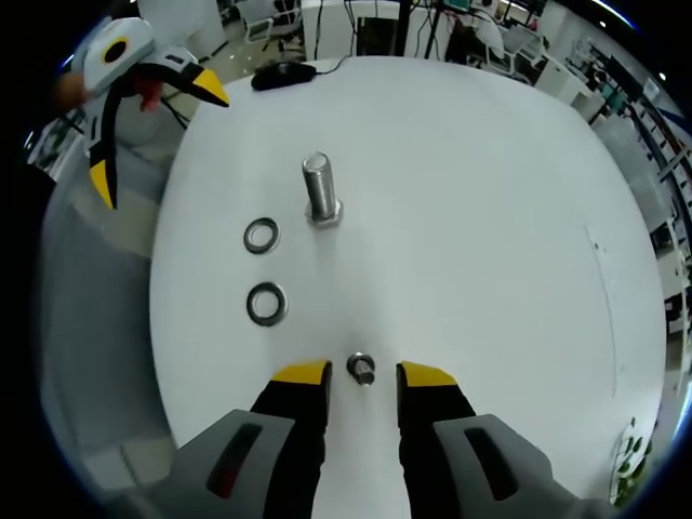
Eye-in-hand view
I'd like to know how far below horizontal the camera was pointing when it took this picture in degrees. 71
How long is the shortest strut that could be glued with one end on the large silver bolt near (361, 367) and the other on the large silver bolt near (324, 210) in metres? 0.103
